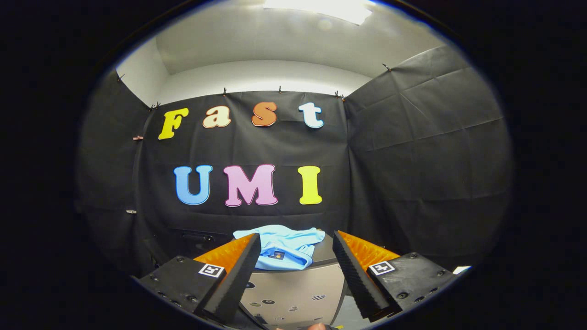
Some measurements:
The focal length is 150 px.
Query: I want to know how far the spot at x=339, y=151 is from the camera.
Result: 118 cm
Query: What is the distance between the camera and the spot at x=255, y=178?
Result: 100 cm
Query: Let me know the depth of the spot at x=353, y=82.
Result: 192 cm
Query: From the camera, how far is the spot at x=227, y=147?
Result: 100 cm
Query: Distance of the spot at x=380, y=85 relative to the spot at x=213, y=136?
Result: 138 cm
